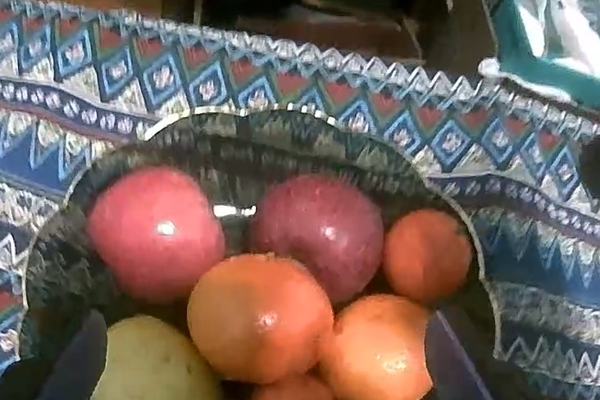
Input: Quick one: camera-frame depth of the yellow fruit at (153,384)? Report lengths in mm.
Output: 203 millimetres or so.
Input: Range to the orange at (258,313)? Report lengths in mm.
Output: Somewhere near 210 millimetres.
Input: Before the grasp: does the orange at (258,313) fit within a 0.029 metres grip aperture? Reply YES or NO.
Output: NO
